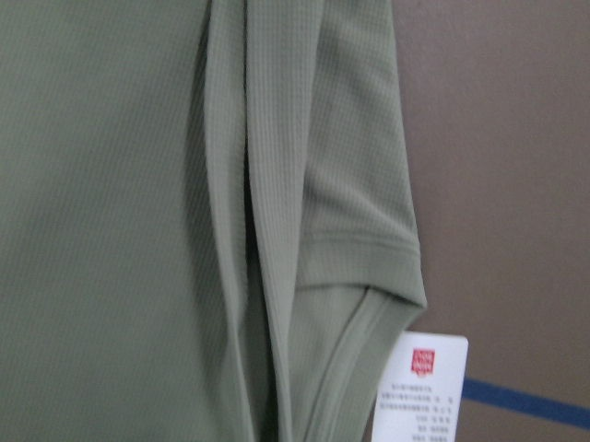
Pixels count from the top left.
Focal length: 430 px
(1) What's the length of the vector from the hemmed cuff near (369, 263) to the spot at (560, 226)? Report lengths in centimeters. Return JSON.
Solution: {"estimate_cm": 9.7}
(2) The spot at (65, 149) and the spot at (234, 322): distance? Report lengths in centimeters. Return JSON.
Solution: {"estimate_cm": 9.6}
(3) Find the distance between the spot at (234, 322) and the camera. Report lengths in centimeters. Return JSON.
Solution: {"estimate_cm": 17.3}
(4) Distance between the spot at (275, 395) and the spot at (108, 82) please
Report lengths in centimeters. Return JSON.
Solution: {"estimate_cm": 14.6}
